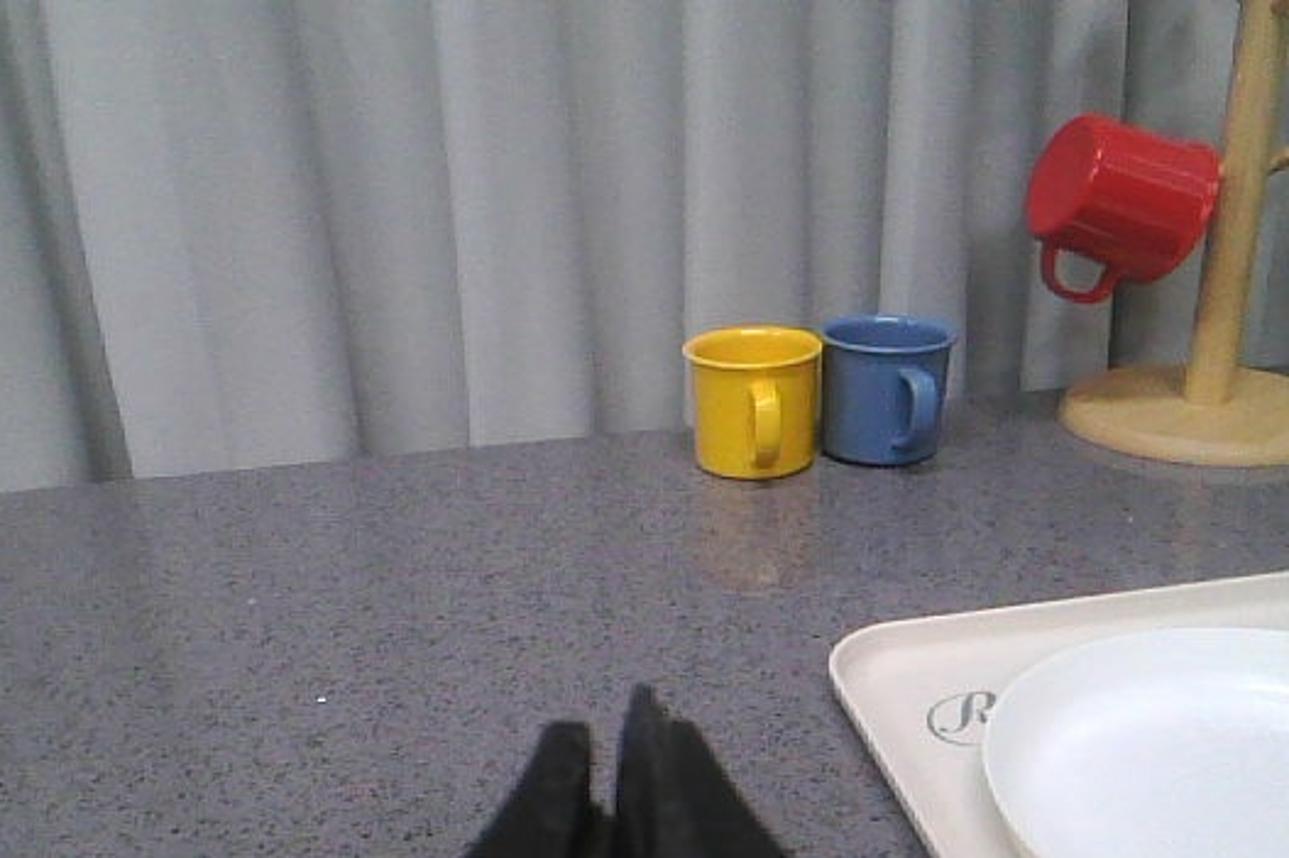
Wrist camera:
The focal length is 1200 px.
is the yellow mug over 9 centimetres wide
nope
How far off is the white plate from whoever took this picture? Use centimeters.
approximately 37.3 centimetres
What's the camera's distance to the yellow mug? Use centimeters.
approximately 63.4 centimetres
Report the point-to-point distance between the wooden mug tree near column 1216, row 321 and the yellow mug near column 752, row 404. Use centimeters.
approximately 26.9 centimetres
